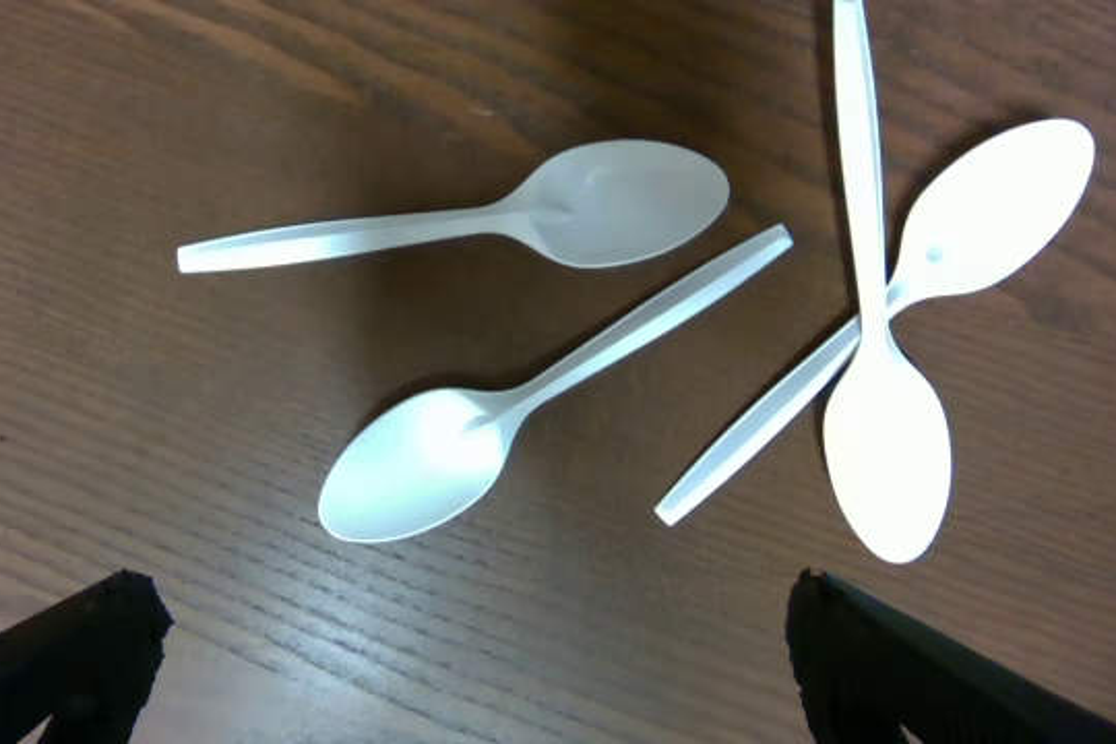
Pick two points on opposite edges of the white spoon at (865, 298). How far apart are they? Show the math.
True size ≈ 15.2 cm
Endpoints: (835, 80), (903, 561)
Size in the image = √((903 − 835)² + (561 − 80)²) = 486 px
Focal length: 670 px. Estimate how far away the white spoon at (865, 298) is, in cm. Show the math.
Distance from the camera = focal length × true size ÷ size in the image = 670 × 15.2 ÷ 486 = 21.0 cm
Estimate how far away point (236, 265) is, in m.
0.212
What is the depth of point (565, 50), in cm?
21.1
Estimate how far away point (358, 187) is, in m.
0.212
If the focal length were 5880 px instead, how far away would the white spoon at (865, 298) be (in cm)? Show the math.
Distance from the camera = focal length × true size ÷ size in the image = 5880 × 15.2 ÷ 486 = 183.9 cm
